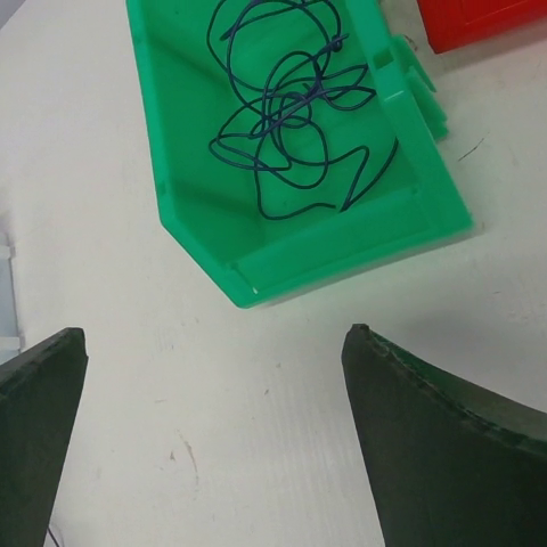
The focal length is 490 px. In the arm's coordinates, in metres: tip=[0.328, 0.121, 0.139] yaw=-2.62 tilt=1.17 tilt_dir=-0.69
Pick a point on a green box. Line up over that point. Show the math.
Green box: pixel (263, 256)
Where the gripper would land: (377, 344)
Gap right in the picture ≈ -0.035 m
Gap up in the picture ≈ 0.041 m
Picture right, in the arm's axes = (cos(yaw), sin(yaw)) = (cos(-2.62), sin(-2.62)) = (-0.867, -0.498)
Picture up, in the arm's axes = (-sin(yaw), cos(yaw)) = (0.498, -0.867)
Move = gap right * picture right + gap up * picture up = -0.035 * (-0.867, -0.498) + 0.041 * (0.498, -0.867) = (0.051, -0.018) m
New position = tip + move = (0.328, 0.121) + (0.051, -0.018) = (0.379, 0.103) m
Distance to move = sqrt(0.051^2 + (-0.018)^2) = 0.054 m
Lined up to begin with (within 0.02 m)? 0.054 >= 0.02, so no
